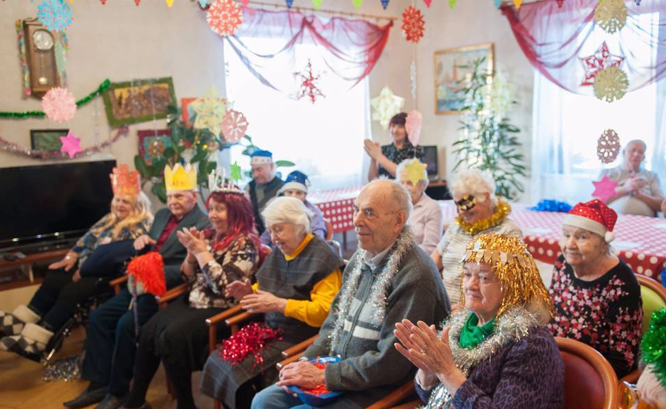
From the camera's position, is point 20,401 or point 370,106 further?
point 370,106

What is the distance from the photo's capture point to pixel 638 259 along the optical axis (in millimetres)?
3045

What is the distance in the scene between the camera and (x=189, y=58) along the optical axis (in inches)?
218

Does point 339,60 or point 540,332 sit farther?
point 339,60

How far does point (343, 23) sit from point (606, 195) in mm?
3657

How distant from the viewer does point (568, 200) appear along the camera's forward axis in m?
6.14

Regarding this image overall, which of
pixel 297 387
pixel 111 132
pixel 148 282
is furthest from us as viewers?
pixel 111 132

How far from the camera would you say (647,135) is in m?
5.48

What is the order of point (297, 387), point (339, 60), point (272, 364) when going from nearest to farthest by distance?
point (297, 387)
point (272, 364)
point (339, 60)

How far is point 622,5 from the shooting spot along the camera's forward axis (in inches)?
134

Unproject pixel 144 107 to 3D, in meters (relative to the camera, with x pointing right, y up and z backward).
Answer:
(-1.78, 0.92, -5.30)

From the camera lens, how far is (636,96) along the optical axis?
5.53 m

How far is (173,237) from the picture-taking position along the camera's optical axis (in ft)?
11.4

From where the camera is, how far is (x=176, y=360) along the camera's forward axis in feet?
9.54

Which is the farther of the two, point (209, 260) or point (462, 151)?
point (462, 151)

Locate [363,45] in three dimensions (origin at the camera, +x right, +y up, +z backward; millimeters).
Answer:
(358, 1884, -6651)

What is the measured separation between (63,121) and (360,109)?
343 cm

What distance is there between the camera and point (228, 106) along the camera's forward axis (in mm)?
5549

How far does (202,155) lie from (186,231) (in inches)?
85.7

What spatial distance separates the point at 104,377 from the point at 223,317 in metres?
1.06

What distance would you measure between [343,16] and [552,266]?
4179mm

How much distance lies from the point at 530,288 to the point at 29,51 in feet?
15.0

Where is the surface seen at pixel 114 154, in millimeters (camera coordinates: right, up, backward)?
(-2022, 462, -5199)
